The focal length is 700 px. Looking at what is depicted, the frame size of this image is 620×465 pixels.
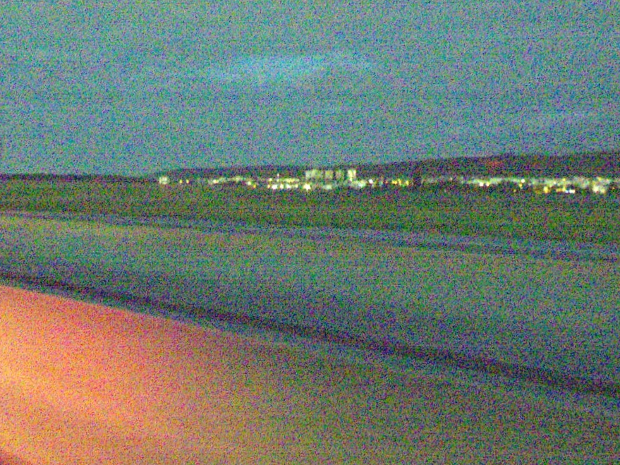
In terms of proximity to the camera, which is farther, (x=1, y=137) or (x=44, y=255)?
(x=1, y=137)

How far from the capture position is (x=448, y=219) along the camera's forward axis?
1061 inches

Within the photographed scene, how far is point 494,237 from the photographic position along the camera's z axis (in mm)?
22390

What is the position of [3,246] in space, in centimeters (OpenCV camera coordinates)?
(-453, 20, 1023)

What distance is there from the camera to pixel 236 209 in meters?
31.0

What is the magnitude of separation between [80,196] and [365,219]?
24184 millimetres

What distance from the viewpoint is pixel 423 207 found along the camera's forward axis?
103ft

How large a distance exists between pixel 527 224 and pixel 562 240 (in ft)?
11.6

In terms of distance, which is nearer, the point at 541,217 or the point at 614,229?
the point at 614,229

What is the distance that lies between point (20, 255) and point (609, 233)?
1651 cm

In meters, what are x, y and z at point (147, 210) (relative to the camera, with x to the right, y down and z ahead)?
(-8.01, -1.05, 34.18)

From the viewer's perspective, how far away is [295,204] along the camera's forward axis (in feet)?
112

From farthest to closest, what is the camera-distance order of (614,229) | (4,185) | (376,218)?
(4,185) → (376,218) → (614,229)

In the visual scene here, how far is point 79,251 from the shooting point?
29.4ft

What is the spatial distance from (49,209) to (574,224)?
28440 mm

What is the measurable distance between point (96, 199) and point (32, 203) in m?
4.79

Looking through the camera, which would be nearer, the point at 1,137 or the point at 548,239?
the point at 548,239

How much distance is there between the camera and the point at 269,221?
96.4 ft

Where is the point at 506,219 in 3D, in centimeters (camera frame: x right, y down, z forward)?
(703, -51, 2576)

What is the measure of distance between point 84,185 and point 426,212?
104 feet

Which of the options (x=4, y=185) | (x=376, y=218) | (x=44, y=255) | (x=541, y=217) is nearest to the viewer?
(x=44, y=255)

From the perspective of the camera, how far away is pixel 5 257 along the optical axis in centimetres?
1011

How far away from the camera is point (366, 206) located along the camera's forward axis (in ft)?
103
